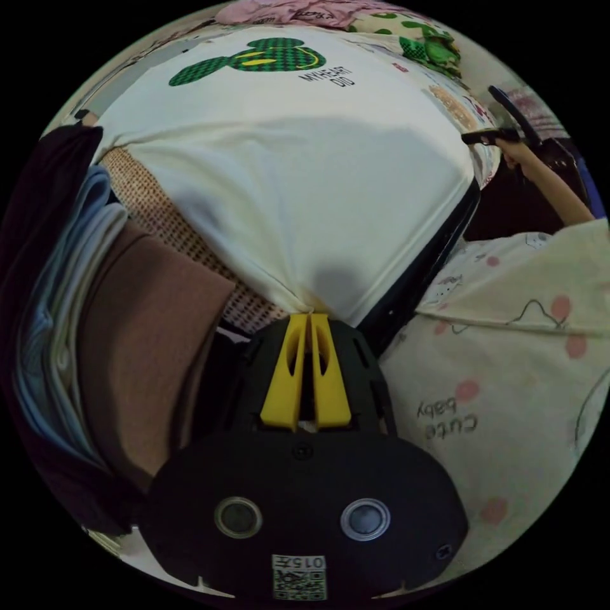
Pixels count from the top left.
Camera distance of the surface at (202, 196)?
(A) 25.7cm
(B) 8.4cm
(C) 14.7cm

(C)

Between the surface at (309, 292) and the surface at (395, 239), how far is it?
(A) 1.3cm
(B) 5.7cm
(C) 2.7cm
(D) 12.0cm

(D)

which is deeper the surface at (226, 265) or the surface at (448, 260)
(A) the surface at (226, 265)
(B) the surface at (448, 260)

(B)

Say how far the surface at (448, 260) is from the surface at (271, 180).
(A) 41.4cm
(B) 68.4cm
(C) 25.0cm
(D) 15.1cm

(C)

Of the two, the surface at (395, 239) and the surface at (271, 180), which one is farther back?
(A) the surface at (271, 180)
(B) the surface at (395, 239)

(B)

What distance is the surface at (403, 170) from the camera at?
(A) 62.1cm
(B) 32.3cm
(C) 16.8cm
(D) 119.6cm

(C)

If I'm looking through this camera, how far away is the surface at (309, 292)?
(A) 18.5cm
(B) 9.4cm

(A)

